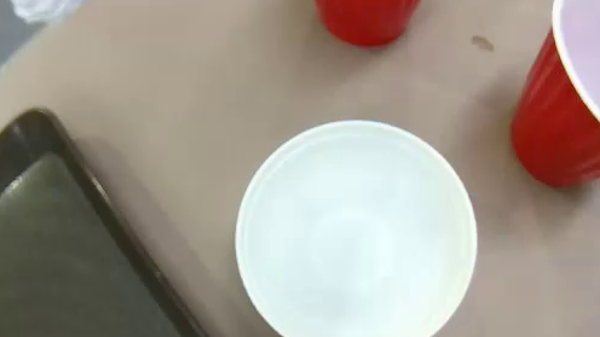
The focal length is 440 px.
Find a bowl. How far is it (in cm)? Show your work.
Location: (356, 237)
Edge pixels: (270, 155), (442, 326)
Apparent size = √((442 − 270)² + (326 − 155)²) = 243 px
Real size ≈ 11.2 cm
Distance from the camera = focal length × real size ÷ apparent size = 440 × 11.2 ÷ 243 = 20.3 cm
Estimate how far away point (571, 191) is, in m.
0.223
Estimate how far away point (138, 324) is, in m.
0.246
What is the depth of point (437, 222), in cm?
19.0
